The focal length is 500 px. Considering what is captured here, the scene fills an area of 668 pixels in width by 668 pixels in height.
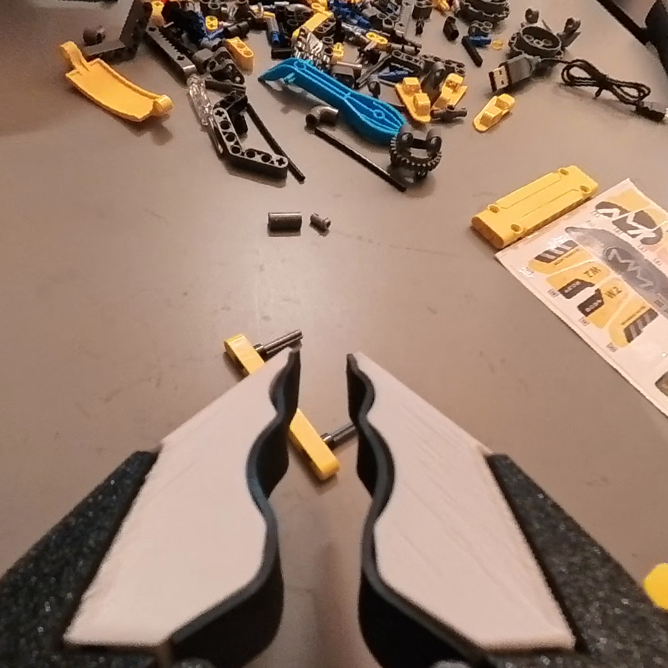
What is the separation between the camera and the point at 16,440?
0.573 ft

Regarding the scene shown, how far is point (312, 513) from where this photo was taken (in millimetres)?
175

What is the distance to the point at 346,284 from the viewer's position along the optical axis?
0.24 m

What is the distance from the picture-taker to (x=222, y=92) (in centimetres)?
31.8

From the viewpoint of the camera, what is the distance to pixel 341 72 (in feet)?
1.10

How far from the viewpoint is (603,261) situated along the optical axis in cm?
28.3

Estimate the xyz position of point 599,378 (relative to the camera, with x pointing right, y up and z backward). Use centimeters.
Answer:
(12.6, -2.4, -23.4)

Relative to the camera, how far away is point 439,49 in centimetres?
38.8

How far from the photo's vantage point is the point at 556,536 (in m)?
0.07

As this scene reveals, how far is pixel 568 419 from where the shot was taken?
0.22 m
